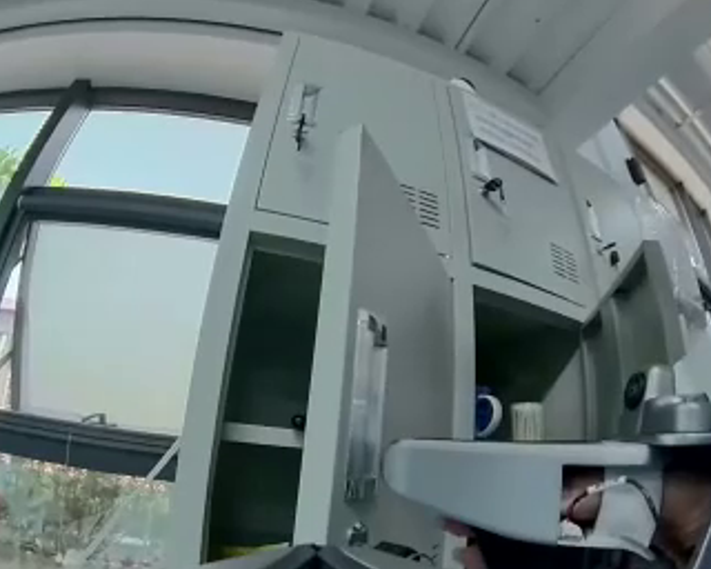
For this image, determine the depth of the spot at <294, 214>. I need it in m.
~0.409 m.
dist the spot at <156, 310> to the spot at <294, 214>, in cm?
~92.9 cm.
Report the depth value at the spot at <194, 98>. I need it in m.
~1.485 m.
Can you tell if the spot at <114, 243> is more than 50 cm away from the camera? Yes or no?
Yes.
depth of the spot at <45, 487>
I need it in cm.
~74.8 cm.
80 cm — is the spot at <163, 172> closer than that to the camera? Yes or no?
No.
